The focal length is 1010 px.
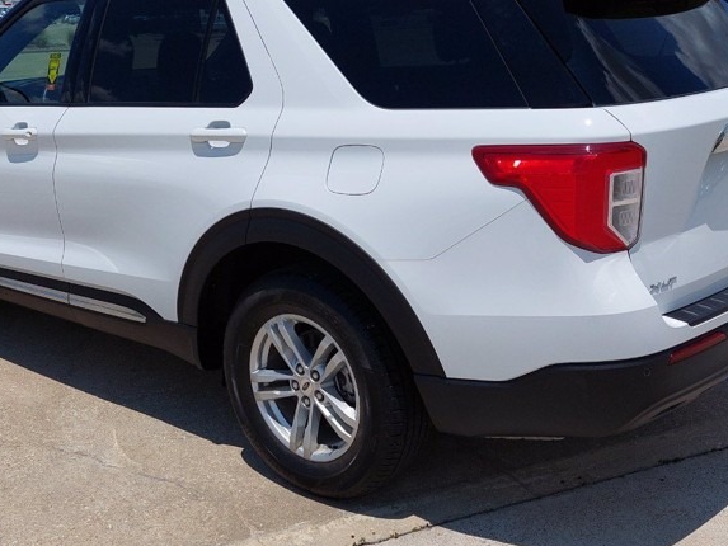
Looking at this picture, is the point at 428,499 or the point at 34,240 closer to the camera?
the point at 428,499

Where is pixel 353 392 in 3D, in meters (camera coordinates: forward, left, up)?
(3.29, 0.03, -0.39)

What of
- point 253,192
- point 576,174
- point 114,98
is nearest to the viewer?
point 576,174

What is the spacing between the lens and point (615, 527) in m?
3.25

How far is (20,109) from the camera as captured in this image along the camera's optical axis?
166 inches

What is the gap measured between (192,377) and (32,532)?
1374mm

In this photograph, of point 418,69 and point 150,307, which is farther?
point 150,307

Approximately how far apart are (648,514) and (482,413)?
788 mm

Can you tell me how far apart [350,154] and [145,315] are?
1203 mm

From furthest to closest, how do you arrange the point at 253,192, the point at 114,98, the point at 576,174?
the point at 114,98
the point at 253,192
the point at 576,174

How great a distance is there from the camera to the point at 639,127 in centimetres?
272

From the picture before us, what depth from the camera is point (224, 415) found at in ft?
13.8

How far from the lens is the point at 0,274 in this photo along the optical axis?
4.46m

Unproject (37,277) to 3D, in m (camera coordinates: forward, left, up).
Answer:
(4.23, 1.38, -0.02)

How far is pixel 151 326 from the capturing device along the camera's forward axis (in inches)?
149

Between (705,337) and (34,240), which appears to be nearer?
(705,337)

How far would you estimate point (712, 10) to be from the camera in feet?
11.2

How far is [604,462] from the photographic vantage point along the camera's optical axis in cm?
369

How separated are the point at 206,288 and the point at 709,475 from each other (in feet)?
6.16

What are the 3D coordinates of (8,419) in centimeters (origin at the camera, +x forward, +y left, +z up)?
(420, 149, -61)

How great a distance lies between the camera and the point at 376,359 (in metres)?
3.09

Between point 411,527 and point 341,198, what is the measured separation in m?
1.10

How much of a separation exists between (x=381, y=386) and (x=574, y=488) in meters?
0.88
